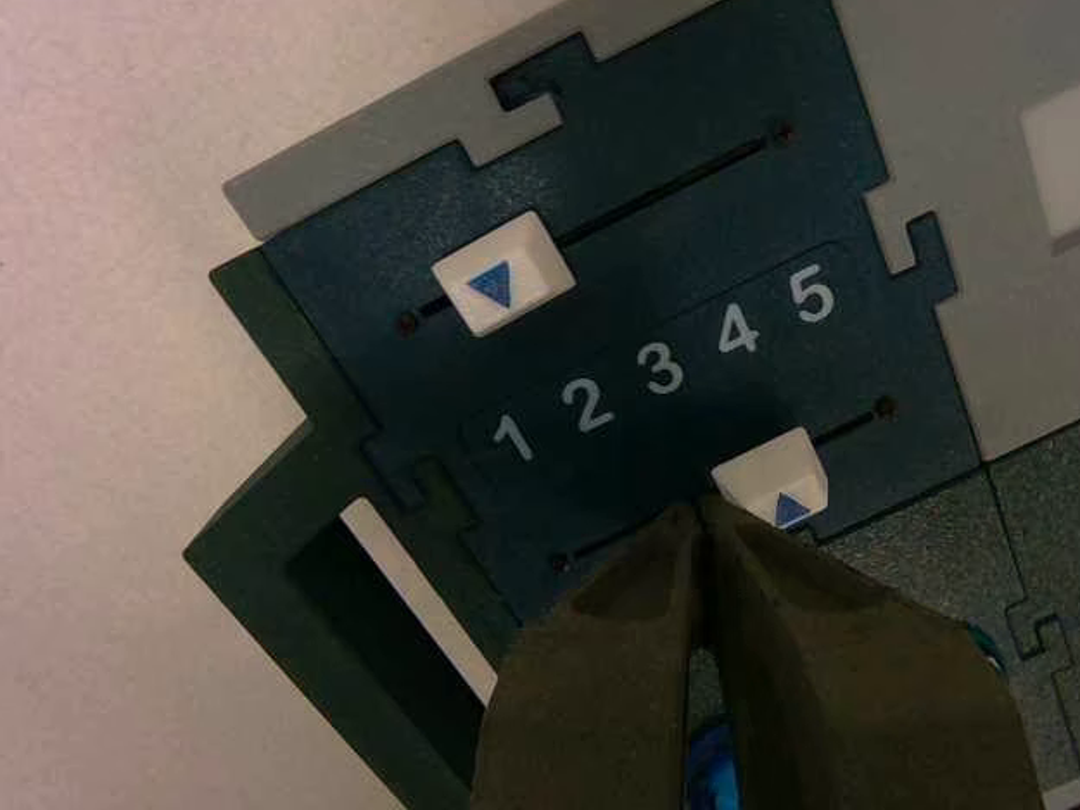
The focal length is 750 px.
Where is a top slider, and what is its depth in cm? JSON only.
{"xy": [501, 291], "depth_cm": 11.3}
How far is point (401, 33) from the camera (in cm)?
18.9
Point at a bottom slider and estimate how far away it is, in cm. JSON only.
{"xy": [773, 479], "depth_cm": 14.0}
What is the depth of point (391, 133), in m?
0.118
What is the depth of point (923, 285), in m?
0.136
